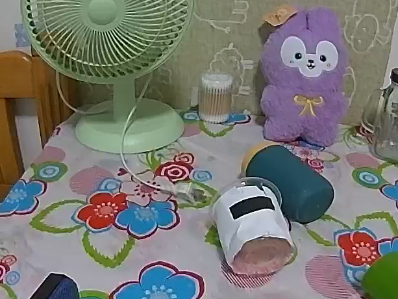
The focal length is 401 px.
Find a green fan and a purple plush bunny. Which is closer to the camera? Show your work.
Green fan: at (109, 21), depth ≈ 42.0 cm
Purple plush bunny: at (306, 84), depth ≈ 59.1 cm
Comparison: 42.0 < 59.1
Closer: green fan
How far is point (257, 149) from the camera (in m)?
0.494
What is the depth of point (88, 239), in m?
0.395
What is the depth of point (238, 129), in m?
0.661
